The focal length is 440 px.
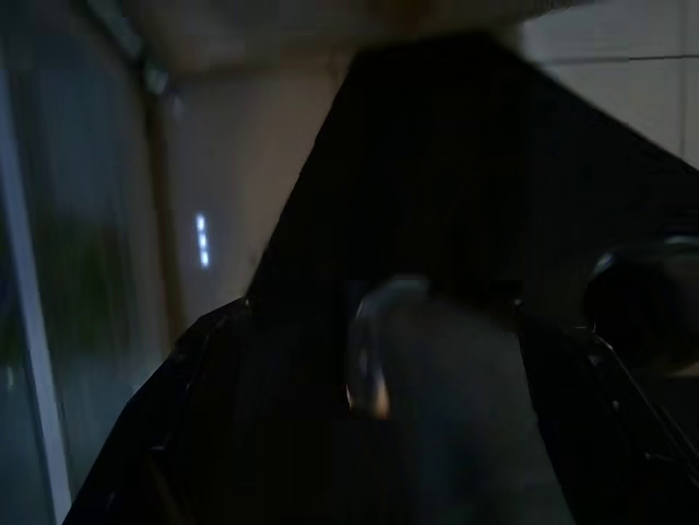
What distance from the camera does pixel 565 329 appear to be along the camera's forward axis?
0.289ft

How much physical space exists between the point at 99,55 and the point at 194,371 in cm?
46.5

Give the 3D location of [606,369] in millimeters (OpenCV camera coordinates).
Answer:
(46, 18, 77)

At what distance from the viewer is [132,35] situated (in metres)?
0.44

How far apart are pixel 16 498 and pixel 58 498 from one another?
1.24 inches

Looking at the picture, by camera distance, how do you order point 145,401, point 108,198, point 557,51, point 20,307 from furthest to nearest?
point 557,51 > point 108,198 > point 20,307 > point 145,401

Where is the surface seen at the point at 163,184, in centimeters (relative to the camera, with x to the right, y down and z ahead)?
(-23.4, -10.2, 55.3)

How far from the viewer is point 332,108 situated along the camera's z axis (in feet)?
1.91

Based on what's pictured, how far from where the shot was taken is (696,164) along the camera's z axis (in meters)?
0.72

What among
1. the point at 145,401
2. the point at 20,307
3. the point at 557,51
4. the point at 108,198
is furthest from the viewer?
the point at 557,51

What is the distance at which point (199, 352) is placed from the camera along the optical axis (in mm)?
84

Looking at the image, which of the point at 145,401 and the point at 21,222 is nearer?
the point at 145,401

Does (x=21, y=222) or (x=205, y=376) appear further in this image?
(x=21, y=222)

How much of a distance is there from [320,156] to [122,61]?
24.8 centimetres

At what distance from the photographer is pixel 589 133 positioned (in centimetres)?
67.3

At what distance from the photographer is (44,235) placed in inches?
12.89

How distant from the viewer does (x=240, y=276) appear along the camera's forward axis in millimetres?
580

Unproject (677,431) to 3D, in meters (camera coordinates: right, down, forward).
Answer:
(0.051, 0.026, 0.067)

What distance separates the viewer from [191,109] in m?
0.55

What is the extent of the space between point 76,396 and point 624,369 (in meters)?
0.40

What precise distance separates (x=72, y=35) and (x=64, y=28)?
0.01 metres

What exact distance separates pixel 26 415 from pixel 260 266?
1.035 feet

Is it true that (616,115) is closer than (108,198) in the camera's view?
No
